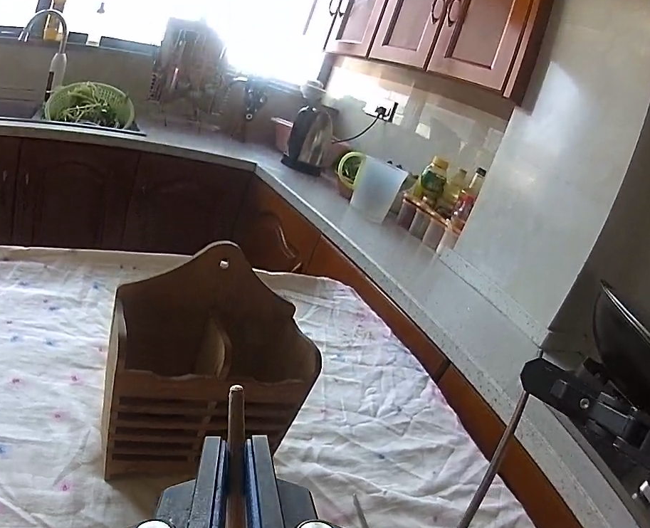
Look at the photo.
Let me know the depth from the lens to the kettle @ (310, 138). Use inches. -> The kettle @ (310, 138) sits about 58.3 inches away.
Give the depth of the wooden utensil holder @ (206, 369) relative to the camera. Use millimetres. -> Approximately 300 millimetres.
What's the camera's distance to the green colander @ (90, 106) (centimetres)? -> About 125.8 centimetres.
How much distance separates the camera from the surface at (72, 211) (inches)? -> The surface at (72, 211) sits about 45.0 inches away.
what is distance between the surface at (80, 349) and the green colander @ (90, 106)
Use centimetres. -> That's roughly 118.3 centimetres.
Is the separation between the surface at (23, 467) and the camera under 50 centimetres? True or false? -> true
